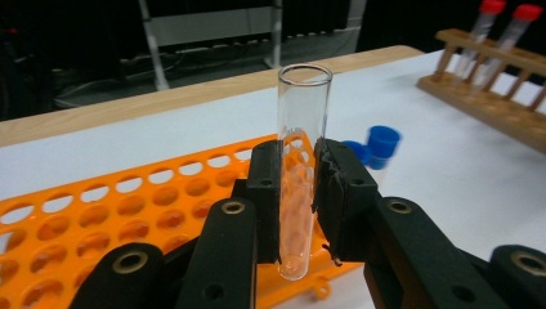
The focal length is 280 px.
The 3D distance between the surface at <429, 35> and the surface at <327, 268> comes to 123.2 centimetres.
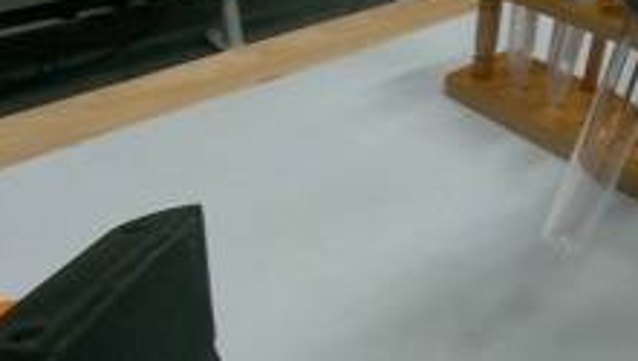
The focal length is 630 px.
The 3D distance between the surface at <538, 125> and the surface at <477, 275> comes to 12.3 centimetres.
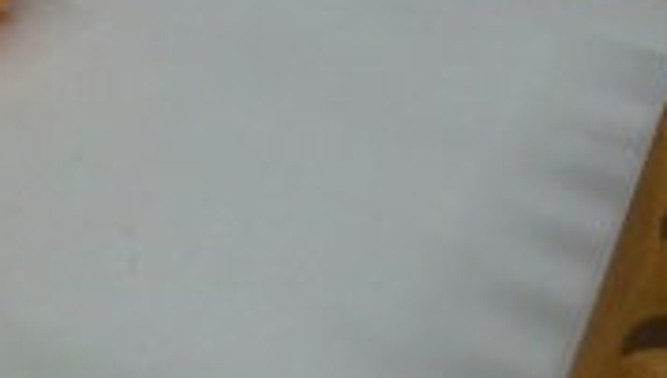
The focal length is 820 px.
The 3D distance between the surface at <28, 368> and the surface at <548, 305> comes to 14.9 centimetres.
